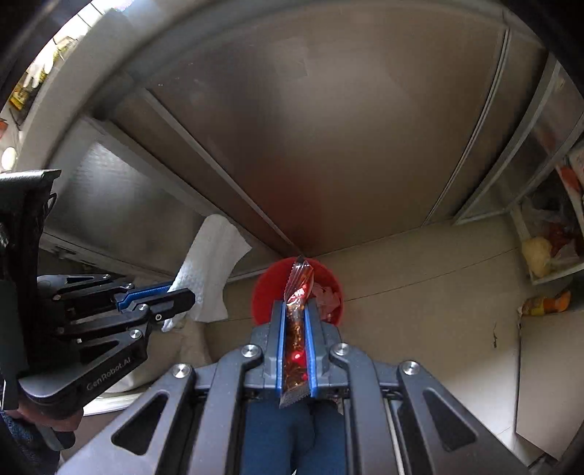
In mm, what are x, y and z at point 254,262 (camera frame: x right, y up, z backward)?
(-103, -37, -568)

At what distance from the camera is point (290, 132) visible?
19.0 centimetres

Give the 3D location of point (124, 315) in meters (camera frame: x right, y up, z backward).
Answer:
(-0.107, -0.042, -0.105)

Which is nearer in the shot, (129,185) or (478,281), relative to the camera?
(129,185)

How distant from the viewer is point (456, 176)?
311 millimetres

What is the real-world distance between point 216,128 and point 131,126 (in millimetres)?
78

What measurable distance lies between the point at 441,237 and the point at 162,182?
0.726 metres

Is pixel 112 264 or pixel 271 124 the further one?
pixel 112 264

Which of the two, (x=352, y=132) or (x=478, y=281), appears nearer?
(x=352, y=132)

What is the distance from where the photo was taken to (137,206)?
0.738ft

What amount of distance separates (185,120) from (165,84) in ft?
0.133

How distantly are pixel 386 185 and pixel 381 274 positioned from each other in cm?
36.8

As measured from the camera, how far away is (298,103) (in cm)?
15.6

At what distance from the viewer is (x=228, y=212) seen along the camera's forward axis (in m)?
0.305

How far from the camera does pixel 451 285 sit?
549mm

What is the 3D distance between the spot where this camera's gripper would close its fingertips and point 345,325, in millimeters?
533

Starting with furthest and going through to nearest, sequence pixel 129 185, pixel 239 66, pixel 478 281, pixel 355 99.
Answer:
pixel 478 281 > pixel 129 185 > pixel 355 99 > pixel 239 66

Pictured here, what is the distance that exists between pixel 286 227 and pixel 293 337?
30.5 centimetres

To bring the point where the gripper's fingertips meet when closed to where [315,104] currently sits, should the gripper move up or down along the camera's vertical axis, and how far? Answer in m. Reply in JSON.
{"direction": "up", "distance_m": 0.158}

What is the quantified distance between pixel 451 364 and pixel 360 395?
2.300ft

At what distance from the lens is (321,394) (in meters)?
0.064

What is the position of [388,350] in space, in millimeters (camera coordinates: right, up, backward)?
(273, -296, -554)

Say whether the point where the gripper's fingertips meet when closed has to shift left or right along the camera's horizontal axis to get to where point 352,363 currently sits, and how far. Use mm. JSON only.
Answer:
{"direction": "right", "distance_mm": 20}

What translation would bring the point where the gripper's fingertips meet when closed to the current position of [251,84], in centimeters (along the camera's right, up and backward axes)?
(-3.3, 15.8, -0.1)

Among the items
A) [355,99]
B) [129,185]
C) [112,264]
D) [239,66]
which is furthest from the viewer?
[112,264]

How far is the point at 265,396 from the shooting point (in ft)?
0.208

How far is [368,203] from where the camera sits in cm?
36.9
